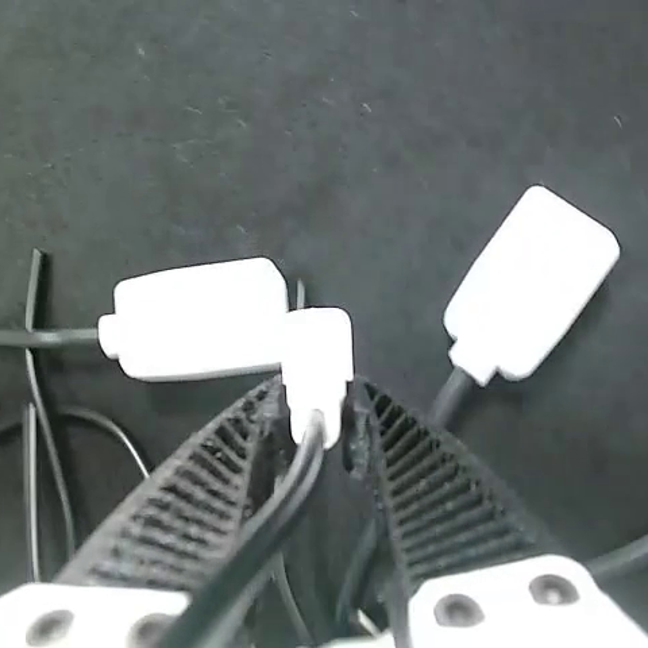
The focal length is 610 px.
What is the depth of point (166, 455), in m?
0.196
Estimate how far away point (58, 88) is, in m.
0.222
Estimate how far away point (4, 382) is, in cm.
20.4
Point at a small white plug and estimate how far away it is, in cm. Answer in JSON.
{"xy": [319, 334], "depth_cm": 13.1}
